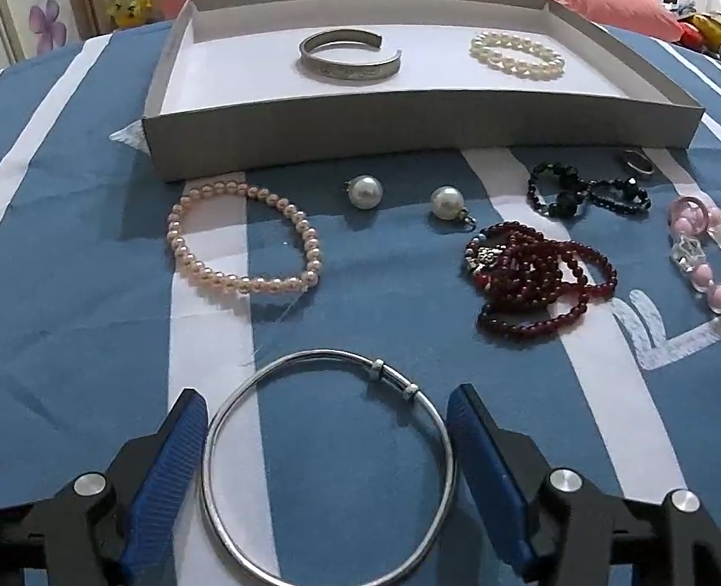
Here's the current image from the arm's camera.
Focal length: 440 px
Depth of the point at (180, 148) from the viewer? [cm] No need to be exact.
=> 16 cm
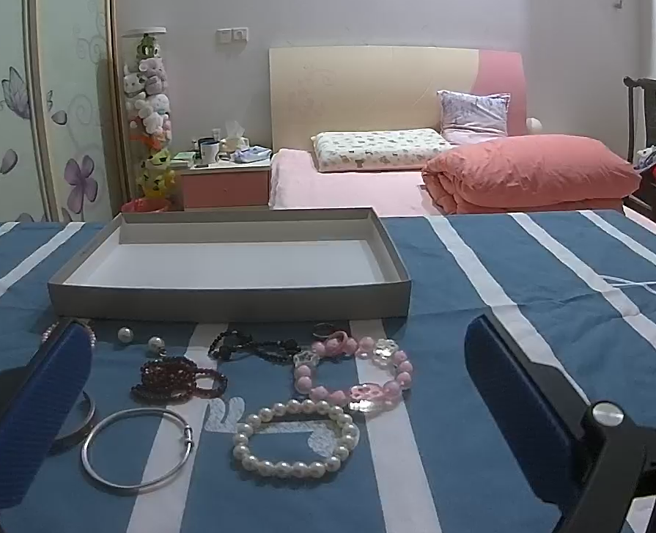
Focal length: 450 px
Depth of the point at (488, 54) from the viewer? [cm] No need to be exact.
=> 221 cm
